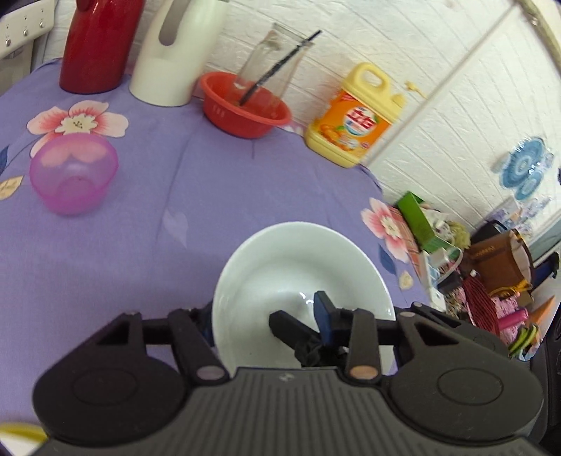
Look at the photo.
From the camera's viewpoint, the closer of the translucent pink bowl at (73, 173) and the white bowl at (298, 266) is the white bowl.
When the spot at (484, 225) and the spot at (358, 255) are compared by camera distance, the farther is the spot at (484, 225).
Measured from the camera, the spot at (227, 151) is 396mm away.
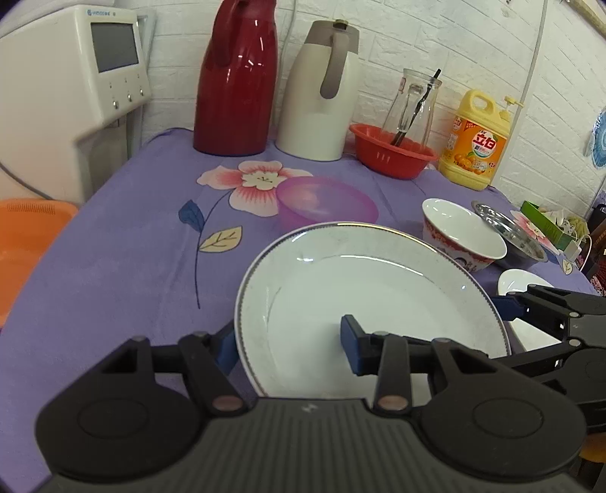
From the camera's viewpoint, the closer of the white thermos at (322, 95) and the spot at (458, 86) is the white thermos at (322, 95).
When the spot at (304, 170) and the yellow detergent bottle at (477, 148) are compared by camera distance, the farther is the yellow detergent bottle at (477, 148).
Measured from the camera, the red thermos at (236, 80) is 371mm away.
